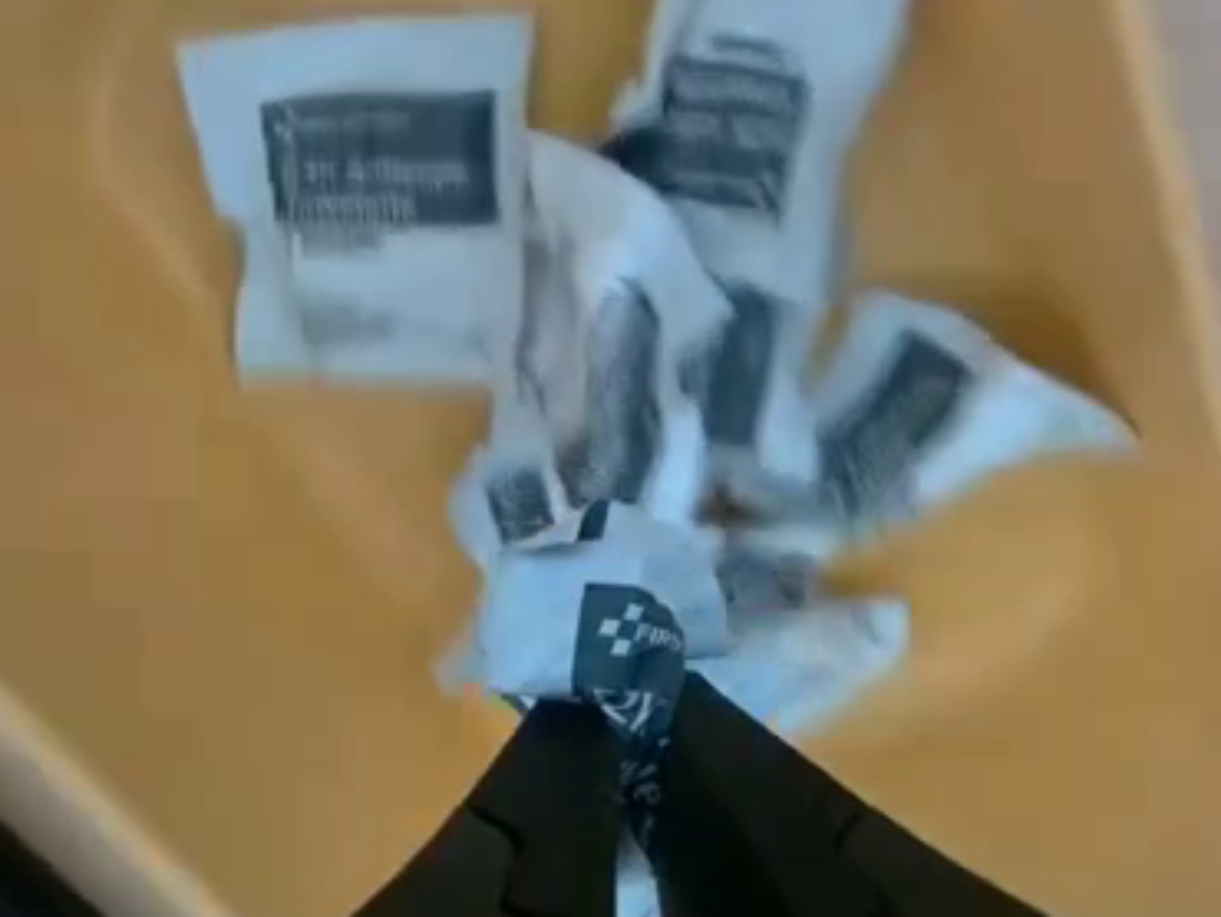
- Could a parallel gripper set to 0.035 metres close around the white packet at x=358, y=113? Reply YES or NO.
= NO
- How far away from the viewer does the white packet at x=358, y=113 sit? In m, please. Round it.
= 0.15
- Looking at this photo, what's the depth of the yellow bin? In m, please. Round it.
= 0.14
